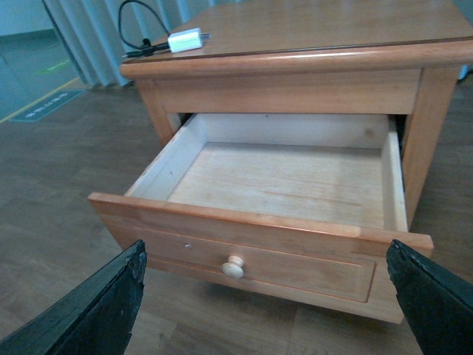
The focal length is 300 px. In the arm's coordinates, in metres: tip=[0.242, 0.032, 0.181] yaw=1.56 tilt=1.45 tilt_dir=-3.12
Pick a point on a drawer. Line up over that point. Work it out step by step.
Drawer: pixel (258, 247)
Spot straight below the gripper: below the image
Error right in the image: about -0.018 m
Error up in the image: about 0.142 m
Image right, in the arm's axes = (cos(yaw), sin(yaw)) = (cos(1.56), sin(1.56)) = (0.011, 1.000)
Image up, in the arm's axes = (-sin(yaw), cos(yaw)) = (-1.000, 0.011)
Move = error right * image right + error up * image up = -0.018 * (0.011, 1.000) + 0.142 * (-1.000, 0.011) = (-0.142, -0.016) m
New position = tip + move = (0.242, 0.032) + (-0.142, -0.016) = (0.100, 0.016) m
Distance to move = sqrt((-0.142)^2 + (-0.016)^2) = 0.143 m
Lined up before moving (within 0.02 m)? 0.143 >= 0.02, so no
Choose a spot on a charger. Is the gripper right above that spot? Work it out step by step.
Charger: pixel (184, 40)
Spot straight below the gripper: below the image
Error right in the image: about -0.094 m
Error up in the image: about 0.417 m
Image right, in the arm's axes = (cos(yaw), sin(yaw)) = (cos(1.56), sin(1.56)) = (0.011, 1.000)
Image up, in the arm's axes = (-sin(yaw), cos(yaw)) = (-1.000, 0.011)
Move = error right * image right + error up * image up = -0.094 * (0.011, 1.000) + 0.417 * (-1.000, 0.011) = (-0.418, -0.089) m
New position = tip + move = (0.242, 0.032) + (-0.418, -0.089) = (-0.176, -0.057) m
Distance to move = sqrt((-0.418)^2 + (-0.089)^2) = 0.427 m
Lined up (within 0.02 m)? 0.427 >= 0.02, so no
